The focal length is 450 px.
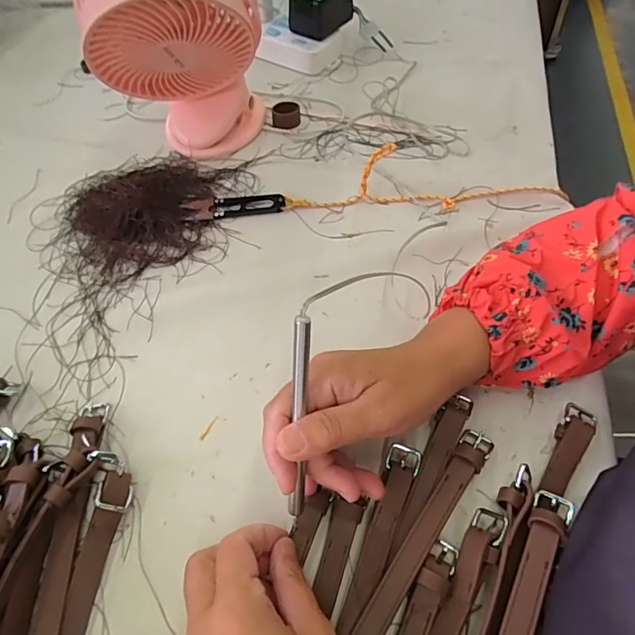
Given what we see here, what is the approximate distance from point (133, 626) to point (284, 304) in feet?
0.78

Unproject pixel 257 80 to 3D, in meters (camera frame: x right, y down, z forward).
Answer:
(-0.079, -0.311, 0.588)

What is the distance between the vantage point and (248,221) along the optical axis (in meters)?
0.42

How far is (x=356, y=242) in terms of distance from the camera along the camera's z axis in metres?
0.41

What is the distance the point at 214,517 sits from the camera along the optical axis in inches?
11.62

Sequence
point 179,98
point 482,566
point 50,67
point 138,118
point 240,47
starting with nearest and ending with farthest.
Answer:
point 482,566 → point 240,47 → point 179,98 → point 138,118 → point 50,67

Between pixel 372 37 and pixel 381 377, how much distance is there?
0.49 m

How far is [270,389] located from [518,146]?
365 millimetres

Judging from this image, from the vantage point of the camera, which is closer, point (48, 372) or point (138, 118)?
point (48, 372)

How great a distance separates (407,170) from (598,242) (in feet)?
0.66

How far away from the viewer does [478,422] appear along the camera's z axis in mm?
324

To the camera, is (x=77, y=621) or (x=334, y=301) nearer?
(x=77, y=621)

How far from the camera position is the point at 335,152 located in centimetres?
46.5

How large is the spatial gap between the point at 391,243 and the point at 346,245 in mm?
40

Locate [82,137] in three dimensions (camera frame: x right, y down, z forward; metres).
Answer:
(-0.255, -0.195, 0.485)

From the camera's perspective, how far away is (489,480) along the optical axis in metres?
0.30

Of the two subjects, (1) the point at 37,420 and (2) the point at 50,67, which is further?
(2) the point at 50,67

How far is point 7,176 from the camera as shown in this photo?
45.1 cm

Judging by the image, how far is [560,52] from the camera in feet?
5.66

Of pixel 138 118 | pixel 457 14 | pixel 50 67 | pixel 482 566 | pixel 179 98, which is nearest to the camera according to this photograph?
pixel 482 566

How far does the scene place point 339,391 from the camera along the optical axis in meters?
0.25

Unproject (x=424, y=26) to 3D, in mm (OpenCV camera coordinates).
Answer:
(141, -382, 588)

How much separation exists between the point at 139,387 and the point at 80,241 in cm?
16.3
